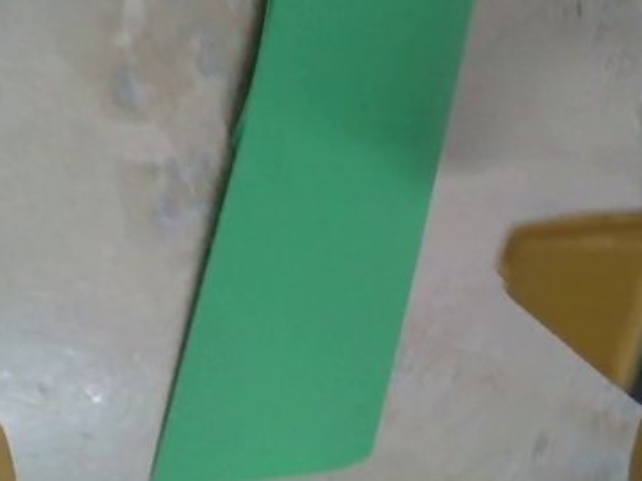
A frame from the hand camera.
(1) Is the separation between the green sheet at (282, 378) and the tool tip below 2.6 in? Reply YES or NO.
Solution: NO
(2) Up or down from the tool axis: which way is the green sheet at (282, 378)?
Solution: down
